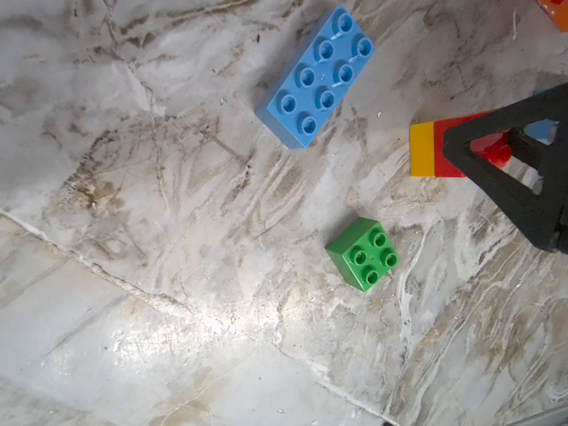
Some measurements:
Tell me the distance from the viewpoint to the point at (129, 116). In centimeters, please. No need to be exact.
18
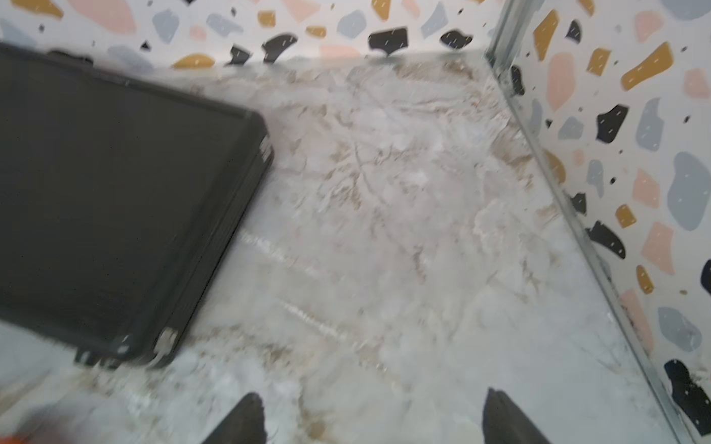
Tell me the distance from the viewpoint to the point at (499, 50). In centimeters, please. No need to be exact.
48
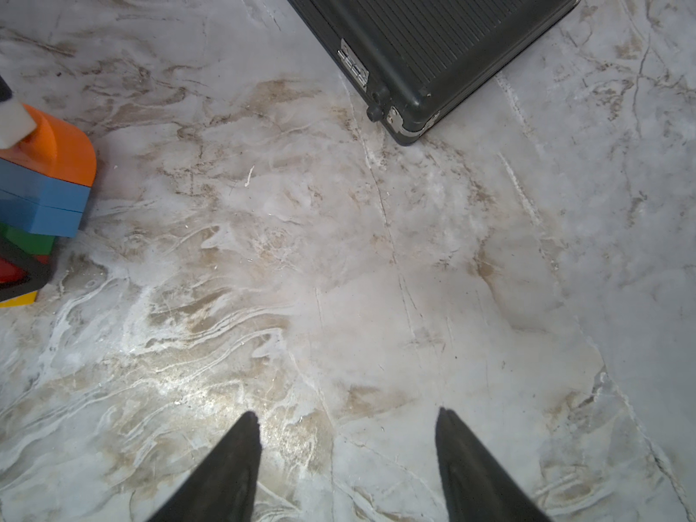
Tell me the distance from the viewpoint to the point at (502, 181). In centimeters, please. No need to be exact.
26
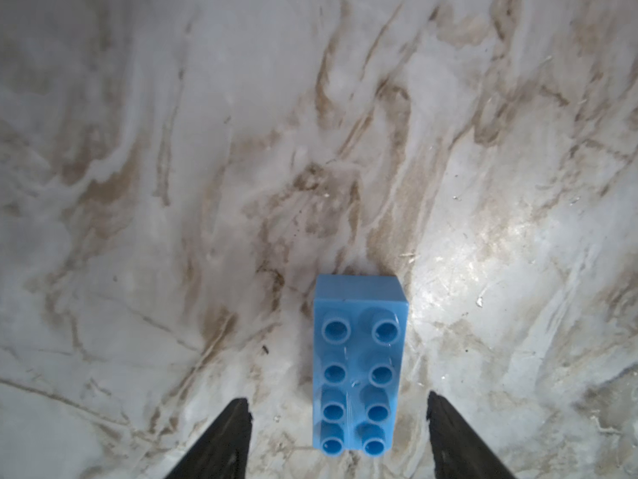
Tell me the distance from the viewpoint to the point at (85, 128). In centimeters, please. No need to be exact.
10
